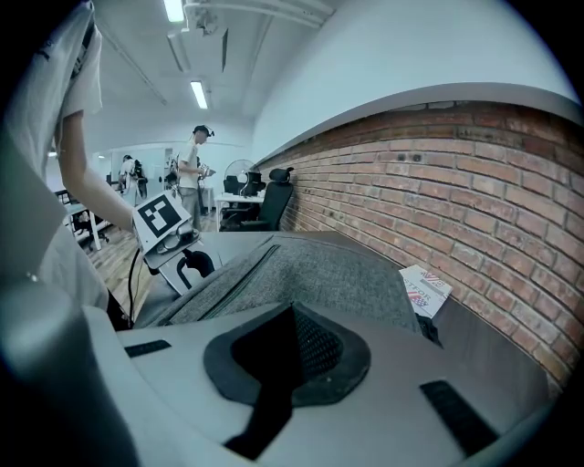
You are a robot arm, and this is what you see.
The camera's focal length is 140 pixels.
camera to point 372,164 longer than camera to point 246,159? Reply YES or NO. NO
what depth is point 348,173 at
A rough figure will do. 755 millimeters
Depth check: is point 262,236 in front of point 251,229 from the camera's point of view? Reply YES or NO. YES
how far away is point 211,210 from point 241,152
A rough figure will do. 1884 millimeters
